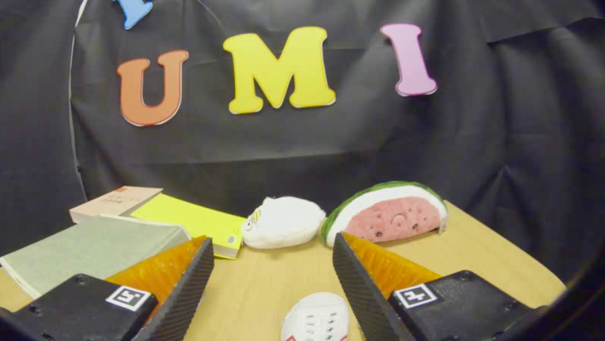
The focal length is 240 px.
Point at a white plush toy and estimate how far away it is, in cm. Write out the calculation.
Pixel: (282, 224)
Edges: (243, 224), (323, 220)
Span in pixels = √((323 − 243)² + (224 − 220)²) = 80 px
True span ≈ 17.3 cm
Distance = focal length × true span ÷ span in pixels = 240 × 17.3 ÷ 80 = 51.9 cm
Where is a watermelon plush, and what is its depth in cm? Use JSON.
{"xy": [396, 209], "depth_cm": 44.1}
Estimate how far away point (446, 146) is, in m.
0.738
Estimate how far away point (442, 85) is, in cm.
71.8
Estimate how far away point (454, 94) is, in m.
0.713
